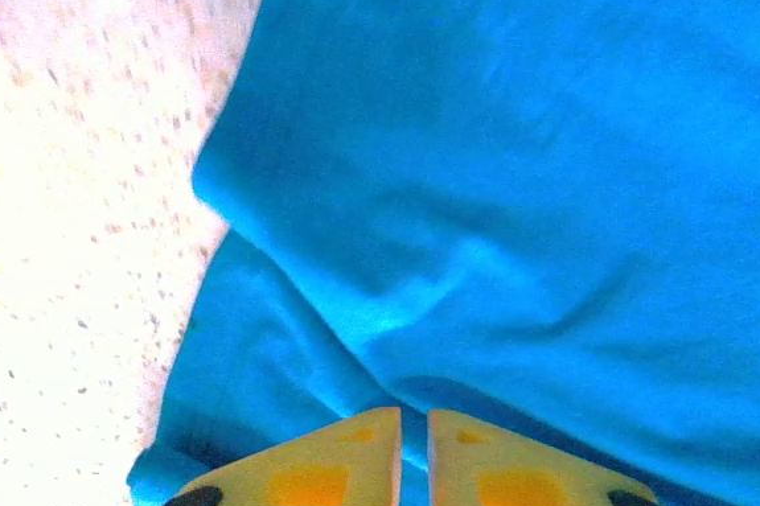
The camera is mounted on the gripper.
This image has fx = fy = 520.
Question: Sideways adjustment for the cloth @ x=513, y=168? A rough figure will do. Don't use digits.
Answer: Three centimetres to the right.

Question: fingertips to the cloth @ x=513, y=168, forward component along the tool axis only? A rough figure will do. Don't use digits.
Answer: Eight centimetres.

